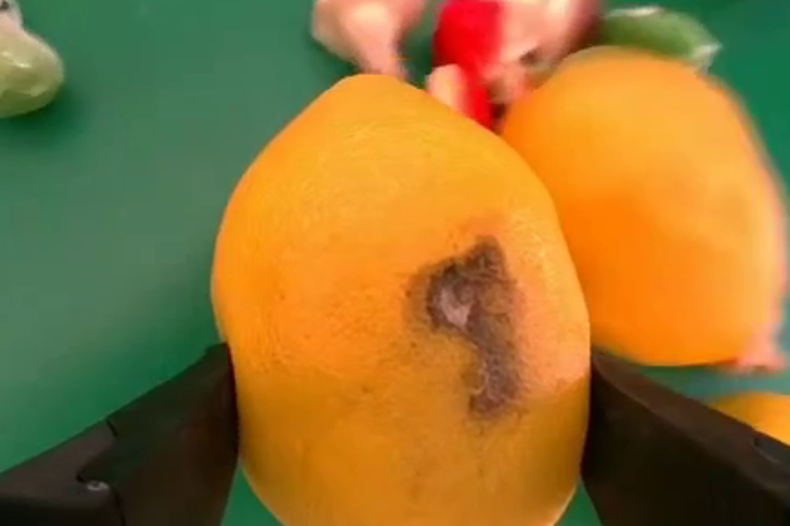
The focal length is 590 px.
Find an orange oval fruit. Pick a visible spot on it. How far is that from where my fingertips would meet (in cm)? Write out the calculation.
Where the fingertips would meet: at (389, 380), depth ≈ 11.0 cm
Orange oval fruit: at (399, 301), depth ≈ 8.5 cm
Forward = object depth − fingertip depth = 8.5 − 11.0 = -2.5 cm
Right of the fingertips ≈ -0.1 cm
Down from the fingertips ≈ -1.6 cm
Distance = √(forward² + right² + down²) = √((-2.5)² + (-0.1)² + (-1.6)²) = 3.0 cm
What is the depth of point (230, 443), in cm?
9.6
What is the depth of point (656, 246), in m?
0.117
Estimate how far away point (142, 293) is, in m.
0.142
